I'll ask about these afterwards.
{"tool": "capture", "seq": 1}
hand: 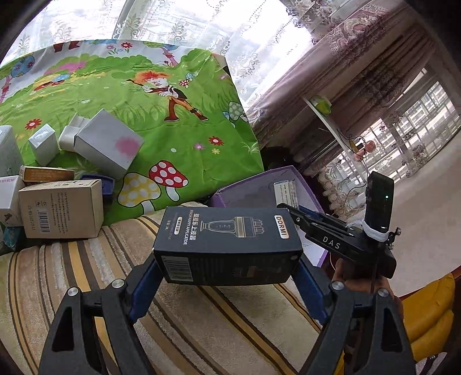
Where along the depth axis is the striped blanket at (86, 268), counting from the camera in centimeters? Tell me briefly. Roughly 10.2 centimetres.
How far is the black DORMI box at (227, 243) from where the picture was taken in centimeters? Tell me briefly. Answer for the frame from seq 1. 9.1 centimetres, roughly.
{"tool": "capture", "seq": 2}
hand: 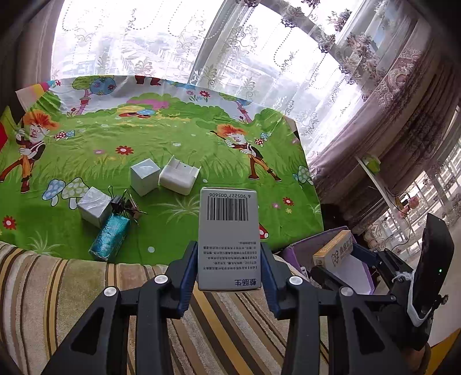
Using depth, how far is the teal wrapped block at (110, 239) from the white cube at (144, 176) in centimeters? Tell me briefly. Close to 11.0 centimetres.
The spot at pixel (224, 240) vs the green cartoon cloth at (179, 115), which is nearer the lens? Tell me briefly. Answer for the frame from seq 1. I'd say the spot at pixel (224, 240).
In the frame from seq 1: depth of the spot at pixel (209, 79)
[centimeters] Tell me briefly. Maybe 42.2 centimetres.
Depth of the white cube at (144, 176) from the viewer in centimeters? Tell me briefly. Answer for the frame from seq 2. 25.0 centimetres.
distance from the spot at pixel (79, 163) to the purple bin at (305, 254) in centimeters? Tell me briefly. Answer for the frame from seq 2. Around 51.7 centimetres.
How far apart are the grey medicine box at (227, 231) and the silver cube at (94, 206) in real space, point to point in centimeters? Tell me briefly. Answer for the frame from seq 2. Straight line: 20.4 centimetres.
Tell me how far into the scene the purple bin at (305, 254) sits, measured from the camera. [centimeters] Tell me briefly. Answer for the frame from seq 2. About 35.8 centimetres from the camera.
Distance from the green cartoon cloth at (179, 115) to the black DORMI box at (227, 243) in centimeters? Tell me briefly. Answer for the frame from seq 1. Around 35.1 centimetres, point to point.
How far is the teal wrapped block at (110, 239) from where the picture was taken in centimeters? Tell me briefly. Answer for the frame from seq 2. 18.7 centimetres or so.
